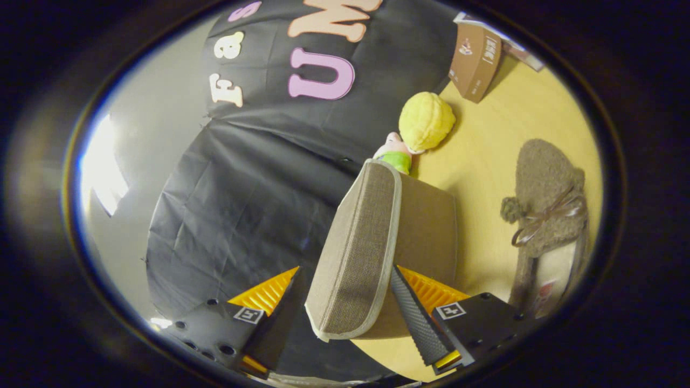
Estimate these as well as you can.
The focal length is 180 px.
Prompt: Between the spot at (333, 166) and the yellow wooden table located at (485, 156), how far is it? Measure in meters.
Response: 0.81 m

Prompt: Between the spot at (247, 109) and the spot at (319, 94), how far is it? Measure in meters.
Response: 0.52 m

Prompt: Between the spot at (485, 124) and the spot at (460, 304), how far is it? Measure in meters.
Response: 0.33 m

